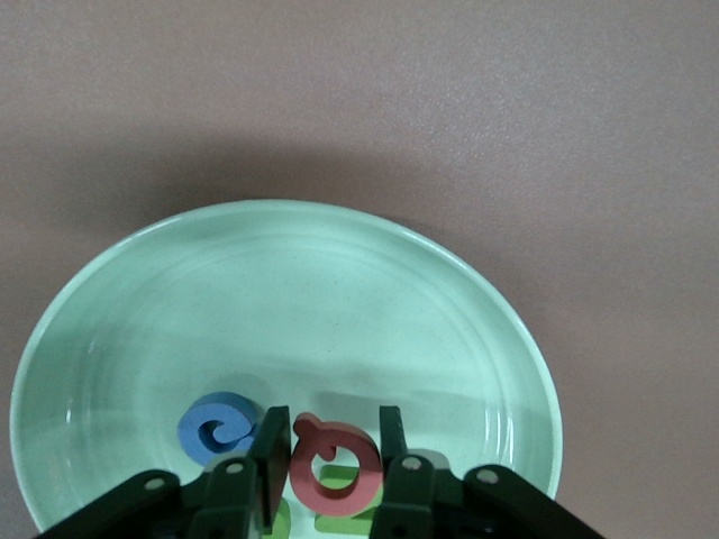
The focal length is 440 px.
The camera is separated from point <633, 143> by fifteen centimetres.
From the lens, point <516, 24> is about fourteen centimetres away.
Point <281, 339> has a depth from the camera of seventeen centimetres.
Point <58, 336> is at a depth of fifteen centimetres.
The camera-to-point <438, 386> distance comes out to seventeen centimetres.
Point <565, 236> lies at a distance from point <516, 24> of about seven centimetres.
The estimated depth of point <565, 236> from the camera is sixteen centimetres.
